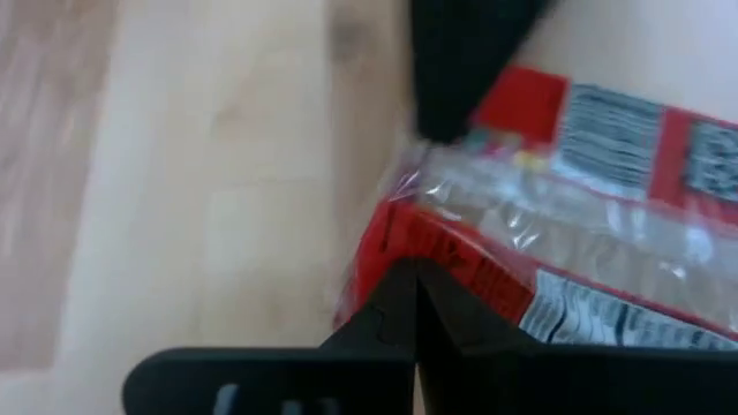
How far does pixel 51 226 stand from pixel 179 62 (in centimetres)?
7.5

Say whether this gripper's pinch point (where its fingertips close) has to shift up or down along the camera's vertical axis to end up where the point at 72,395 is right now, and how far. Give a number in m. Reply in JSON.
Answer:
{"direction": "down", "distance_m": 0.036}

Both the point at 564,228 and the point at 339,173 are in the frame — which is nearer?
the point at 564,228

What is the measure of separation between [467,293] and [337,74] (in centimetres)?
10.2

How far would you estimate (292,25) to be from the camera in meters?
0.153

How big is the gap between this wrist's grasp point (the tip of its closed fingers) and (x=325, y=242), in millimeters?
30

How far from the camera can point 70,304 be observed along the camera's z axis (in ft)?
0.384

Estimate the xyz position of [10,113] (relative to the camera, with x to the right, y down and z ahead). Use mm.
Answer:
(-136, -36, 140)

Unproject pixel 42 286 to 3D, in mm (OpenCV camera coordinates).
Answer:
(-106, 25, 119)

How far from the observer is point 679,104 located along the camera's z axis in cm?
13.9

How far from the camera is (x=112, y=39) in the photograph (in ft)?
0.496

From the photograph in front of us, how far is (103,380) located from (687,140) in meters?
0.193

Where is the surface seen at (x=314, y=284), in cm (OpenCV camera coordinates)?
(-1.8, 2.4, 11.9)

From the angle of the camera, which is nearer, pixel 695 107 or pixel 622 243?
pixel 622 243

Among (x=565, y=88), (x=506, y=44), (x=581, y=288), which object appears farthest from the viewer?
(x=565, y=88)

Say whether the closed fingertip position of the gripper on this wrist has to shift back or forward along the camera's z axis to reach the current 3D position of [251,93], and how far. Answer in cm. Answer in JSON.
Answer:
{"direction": "forward", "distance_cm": 3.3}

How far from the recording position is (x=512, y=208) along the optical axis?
107mm

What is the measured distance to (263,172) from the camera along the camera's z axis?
0.431 feet

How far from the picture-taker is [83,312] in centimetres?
11.6

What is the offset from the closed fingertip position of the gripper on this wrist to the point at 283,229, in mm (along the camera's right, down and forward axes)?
(-39, -12, 15)

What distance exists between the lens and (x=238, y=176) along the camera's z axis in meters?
0.131

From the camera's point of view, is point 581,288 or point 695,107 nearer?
point 581,288

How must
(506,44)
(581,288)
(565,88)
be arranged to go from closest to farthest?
(506,44)
(581,288)
(565,88)

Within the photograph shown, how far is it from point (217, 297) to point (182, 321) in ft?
0.040

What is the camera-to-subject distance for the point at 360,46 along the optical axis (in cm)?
14.9

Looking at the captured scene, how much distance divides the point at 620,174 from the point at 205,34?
0.160 metres

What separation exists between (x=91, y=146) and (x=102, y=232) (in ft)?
0.113
